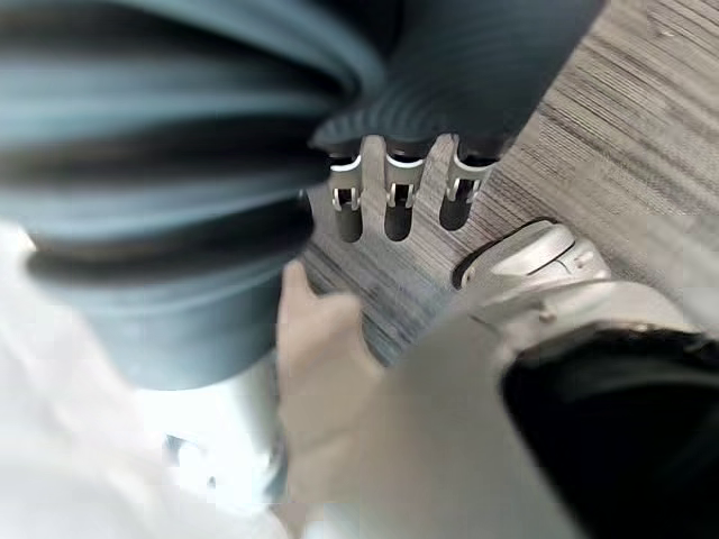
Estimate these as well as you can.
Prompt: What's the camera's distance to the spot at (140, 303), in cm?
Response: Roughly 5.8 cm from the viewpoint.

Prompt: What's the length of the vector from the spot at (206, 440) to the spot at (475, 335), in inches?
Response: Around 6.3 in.

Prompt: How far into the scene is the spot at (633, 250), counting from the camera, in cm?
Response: That's 48.7 cm.

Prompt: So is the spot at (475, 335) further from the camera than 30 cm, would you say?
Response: no

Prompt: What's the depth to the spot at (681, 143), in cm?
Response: 44.7 cm, roughly.

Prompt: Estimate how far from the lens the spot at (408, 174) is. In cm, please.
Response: Approximately 18.0 cm.

